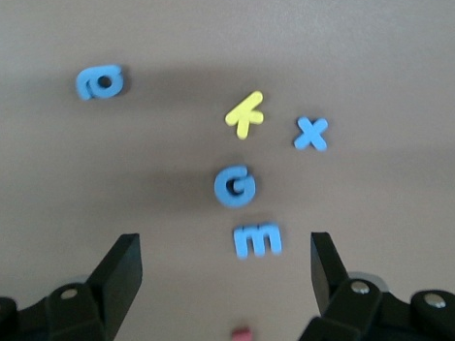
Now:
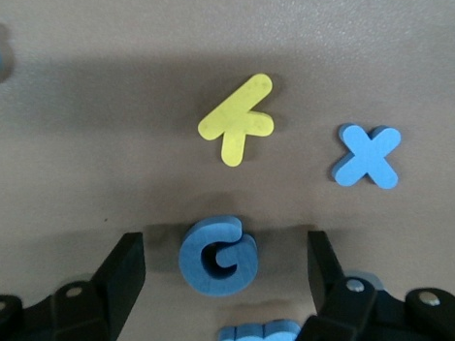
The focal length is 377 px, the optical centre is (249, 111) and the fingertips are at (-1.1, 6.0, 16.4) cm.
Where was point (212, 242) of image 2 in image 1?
[231, 177]
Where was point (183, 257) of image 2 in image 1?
[216, 186]
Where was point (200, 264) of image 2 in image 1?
[225, 190]
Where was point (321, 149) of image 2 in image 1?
[288, 130]
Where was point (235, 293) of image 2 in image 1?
[243, 205]
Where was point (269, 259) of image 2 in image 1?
[260, 187]
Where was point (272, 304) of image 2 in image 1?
[263, 213]
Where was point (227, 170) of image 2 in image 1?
[239, 141]
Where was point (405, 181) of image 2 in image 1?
[330, 147]
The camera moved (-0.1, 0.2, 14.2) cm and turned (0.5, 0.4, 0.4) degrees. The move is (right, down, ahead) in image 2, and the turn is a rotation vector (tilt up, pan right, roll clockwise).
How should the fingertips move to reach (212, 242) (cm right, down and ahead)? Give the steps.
In image 1: (231, 177)
Lens distortion: small
Without the rotation = (231, 177) rotated by (-0.5, -0.4, -0.4) degrees = (229, 181)
Disparity in y = 181 − 242 = -61 px
Pixels from centre = 181 − 111 = 70 px
Depth = (focal length × move down − pixels from centre × move ahead) / disparity = (377 × 0.2 − 70 × 14.2) / (-61) = (75.4 − 994) / (-61) = -918.6 / (-61) = 15.1 cm
Right of the camera = (x − centre x) × depth / focal length = (212 − 249) × 15.1 / 377 = -1.5 cm
Down from the camera = (y − centre y) × depth / focal length = (242 − 111) × 15.1 / 377 = 5.2 cm
Offset = (right, down, depth) − fingertips = (-1.5, 5.2, 15.1) − (-1.1, 6.0, 16.4) = (-0.4, -0.8, -1.3) cm
If I closed now, would that point be between the fingertips? yes
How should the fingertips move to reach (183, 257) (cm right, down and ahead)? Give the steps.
In image 1: (216, 186)
Lens distortion: small
Without the rotation = (216, 186) rotated by (-0.5, -0.4, -0.4) degrees = (214, 190)
Disparity in y = 190 − 257 = -67 px
Pixels from centre = 190 − 111 = 79 px
Depth = (focal length × move down − pixels from centre × move ahead) / disparity = (377 × 0.2 − 79 × 14.2) / (-67) = (75.4 − 1121.8) / (-67) = -1046.4 / (-67) = 15.6 cm
Right of the camera = (x − centre x) × depth / focal length = (183 − 249) × 15.6 / 377 = -2.7 cm
Down from the camera = (y − centre y) × depth / focal length = (257 − 111) × 15.6 / 377 = 6.0 cm
Offset = (right, down, depth) − fingertips = (-2.7, 6.0, 15.6) − (-1.1, 6.0, 16.4) = (-1.6, 0.0, -0.8) cm
If I closed now, would that point be between the fingertips? yes
